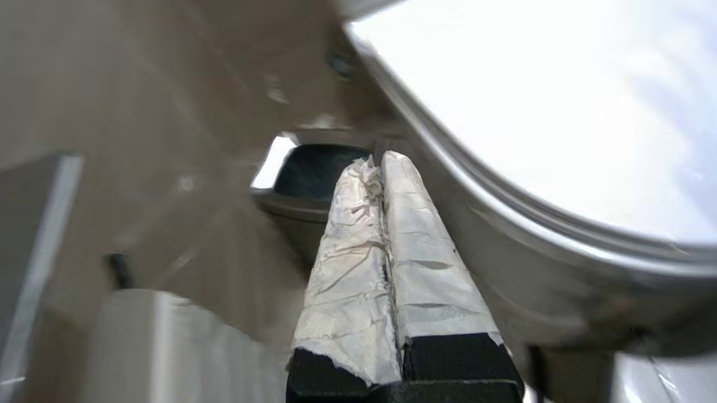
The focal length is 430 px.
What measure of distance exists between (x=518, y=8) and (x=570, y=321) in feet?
1.662

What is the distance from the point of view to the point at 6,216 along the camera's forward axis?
0.189m

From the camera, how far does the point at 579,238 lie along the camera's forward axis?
39.9 centimetres

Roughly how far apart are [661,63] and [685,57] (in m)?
0.023

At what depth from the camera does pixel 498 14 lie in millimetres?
583

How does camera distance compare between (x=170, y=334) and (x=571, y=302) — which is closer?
(x=170, y=334)

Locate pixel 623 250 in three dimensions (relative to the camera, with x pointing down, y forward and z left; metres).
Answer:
(0.042, 0.380, -0.227)

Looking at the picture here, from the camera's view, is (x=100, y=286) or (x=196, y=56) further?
(x=196, y=56)

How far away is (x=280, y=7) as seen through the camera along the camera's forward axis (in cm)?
91.0

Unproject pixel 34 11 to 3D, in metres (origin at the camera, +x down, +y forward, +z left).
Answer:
(-0.182, 0.390, 0.310)

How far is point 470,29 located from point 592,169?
27.7cm

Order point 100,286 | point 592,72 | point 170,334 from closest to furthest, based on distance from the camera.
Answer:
point 170,334
point 100,286
point 592,72

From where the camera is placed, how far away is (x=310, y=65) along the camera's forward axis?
103.0 centimetres

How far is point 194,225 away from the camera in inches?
21.29

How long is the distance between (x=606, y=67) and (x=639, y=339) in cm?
34.2

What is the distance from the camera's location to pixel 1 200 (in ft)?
0.646

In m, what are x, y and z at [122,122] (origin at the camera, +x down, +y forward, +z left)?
(-0.088, 0.466, 0.264)

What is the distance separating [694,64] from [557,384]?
1.613 ft

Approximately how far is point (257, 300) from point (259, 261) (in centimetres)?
8.1

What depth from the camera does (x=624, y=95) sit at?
446 mm

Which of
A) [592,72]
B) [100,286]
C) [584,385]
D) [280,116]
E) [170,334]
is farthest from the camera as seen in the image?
[280,116]

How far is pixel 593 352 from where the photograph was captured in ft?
2.300

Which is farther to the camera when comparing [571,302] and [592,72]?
[571,302]
